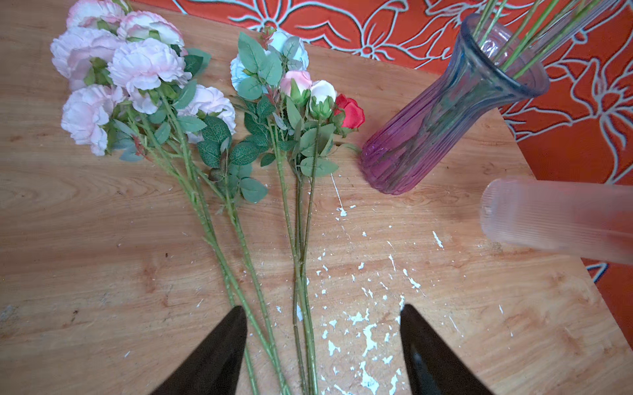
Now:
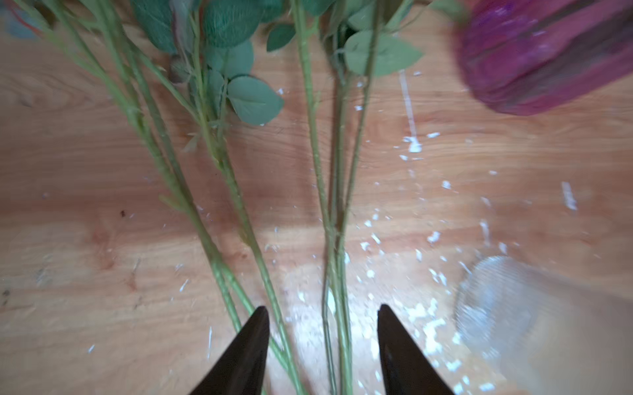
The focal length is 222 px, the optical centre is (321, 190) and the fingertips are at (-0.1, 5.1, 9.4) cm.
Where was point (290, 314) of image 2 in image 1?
[271, 322]
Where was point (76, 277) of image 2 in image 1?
[127, 299]
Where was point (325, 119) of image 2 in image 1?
[291, 199]
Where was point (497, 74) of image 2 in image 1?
[378, 175]
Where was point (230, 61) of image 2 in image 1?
[241, 171]
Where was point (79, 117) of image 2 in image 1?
[149, 200]
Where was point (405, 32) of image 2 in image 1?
[331, 157]
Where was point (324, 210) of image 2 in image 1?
[293, 249]
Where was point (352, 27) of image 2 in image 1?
[303, 155]
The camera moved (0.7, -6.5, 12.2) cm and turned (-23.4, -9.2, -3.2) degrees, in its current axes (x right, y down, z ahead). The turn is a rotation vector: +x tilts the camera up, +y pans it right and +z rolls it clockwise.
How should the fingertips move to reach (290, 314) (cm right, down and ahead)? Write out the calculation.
In image 1: (271, 322)
Lens distortion: small
Corrected for the turn = (271, 322) rotated by (23.4, 9.2, 3.2) degrees = (308, 215)
Shift in y = 215 − 314 = -99 px
Pixels from centre = 215 − 190 = 25 px
Depth = (focal length × move down − pixels from centre × move ahead) / shift = (222 × (-6.5) − 25 × 12.2) / (-99) = (-1443 − 305) / (-99) = -1748 / (-99) = 17.7 cm
Right of the camera ≈ -2.5 cm
Down from the camera ≈ 9.4 cm
From the fingertips = (right, down, depth) − fingertips = (-2.5, 9.4, 17.7) − (-0.1, 5.1, 9.4) = (-2.4, 4.3, 8.3) cm
Would the fingertips close on that exact spot? no
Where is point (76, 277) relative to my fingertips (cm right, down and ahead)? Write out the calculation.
In image 1: (127, 299)
Lens distortion: small
Corrected for the turn = (127, 299) rotated by (23.4, 9.2, 3.2) degrees = (193, 187)
Shift in x = 193 − 76 = 117 px
Pixels from centre = 193 − 321 = -128 px
Depth = (focal length × move right − pixels from centre × move ahead) / shift = (222 × 0.7 − (-128) × 12.2) / 117 = (155.4 − (-1561.6)) / 117 = 1717 / 117 = 14.7 cm
Right of the camera ≈ -16.3 cm
Down from the camera ≈ 5.5 cm
From the fingertips = (right, down, depth) − fingertips = (-16.3, 5.5, 14.7) − (-0.1, 5.1, 9.4) = (-16.2, 0.4, 5.3) cm
Would the fingertips close on that exact spot? no
